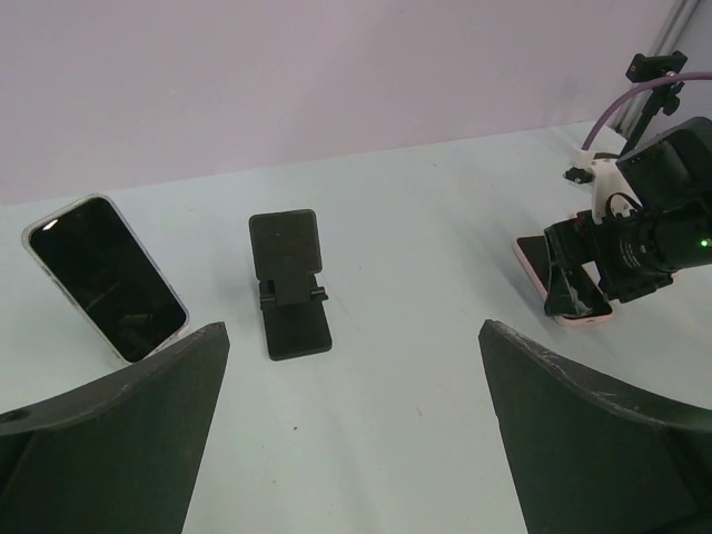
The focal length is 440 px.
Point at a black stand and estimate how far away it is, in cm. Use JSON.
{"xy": [285, 238], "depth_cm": 43.6}
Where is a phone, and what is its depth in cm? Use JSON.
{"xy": [85, 245], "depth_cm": 36.5}
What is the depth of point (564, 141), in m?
0.821
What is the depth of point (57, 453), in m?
0.066
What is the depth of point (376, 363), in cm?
47.3
